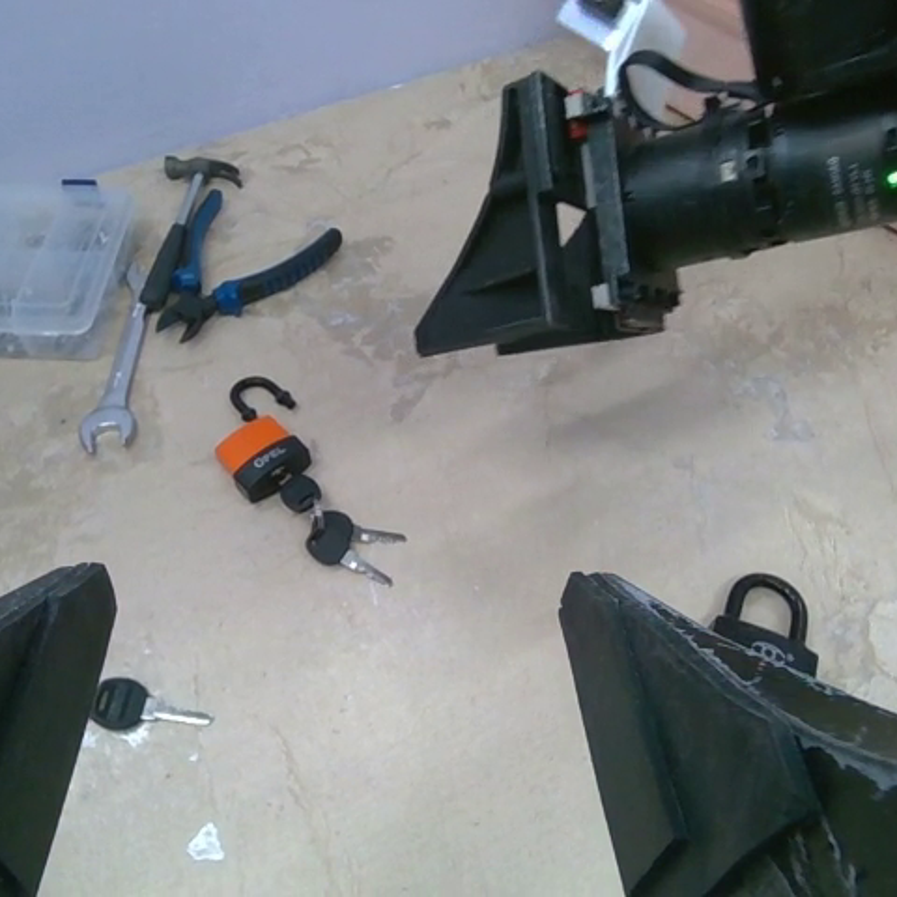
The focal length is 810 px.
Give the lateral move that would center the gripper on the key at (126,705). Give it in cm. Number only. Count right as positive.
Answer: -12.3
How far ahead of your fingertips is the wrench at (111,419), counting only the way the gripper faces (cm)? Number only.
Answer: 27.9
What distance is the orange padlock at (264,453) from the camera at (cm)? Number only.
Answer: 47.6
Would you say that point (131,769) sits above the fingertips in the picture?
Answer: no
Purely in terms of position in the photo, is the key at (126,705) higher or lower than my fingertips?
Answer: lower
